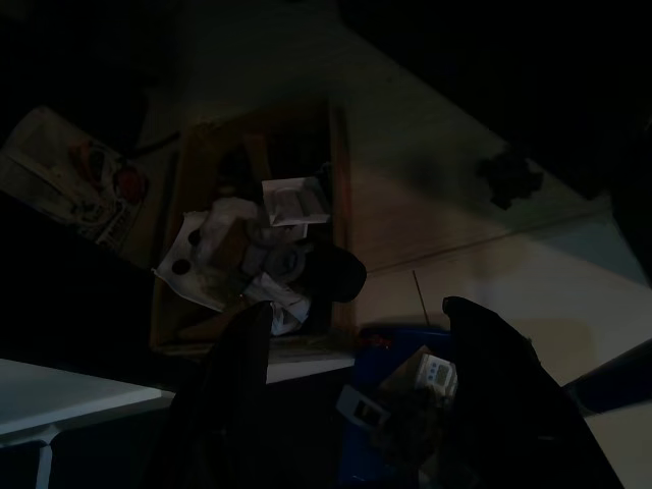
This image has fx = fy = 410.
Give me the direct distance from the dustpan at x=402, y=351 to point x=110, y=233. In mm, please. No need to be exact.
650 mm
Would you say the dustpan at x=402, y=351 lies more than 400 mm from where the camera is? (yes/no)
yes
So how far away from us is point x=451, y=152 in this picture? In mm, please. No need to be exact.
790 mm
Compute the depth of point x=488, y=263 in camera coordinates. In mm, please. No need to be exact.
677 mm
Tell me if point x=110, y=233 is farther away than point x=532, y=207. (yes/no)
yes
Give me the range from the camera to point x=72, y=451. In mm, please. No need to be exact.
775 mm
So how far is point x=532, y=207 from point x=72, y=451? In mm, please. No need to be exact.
928 mm
